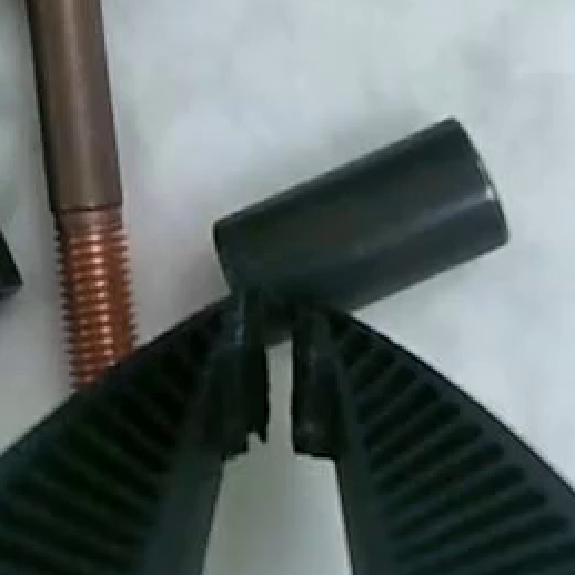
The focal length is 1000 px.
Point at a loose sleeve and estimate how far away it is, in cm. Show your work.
Position in the image: (360, 220)
Opposite edges: (232, 289), (486, 177)
Size in pixels = √((486 - 232)² + (289 - 177)²) = 278 px
Real size ≈ 3.4 cm
Depth = focal length × real size / size in pixels = 1000 × 3.4 / 278 = 12.2 cm
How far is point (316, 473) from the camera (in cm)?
13.0
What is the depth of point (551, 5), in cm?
13.2
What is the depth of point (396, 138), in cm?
13.3
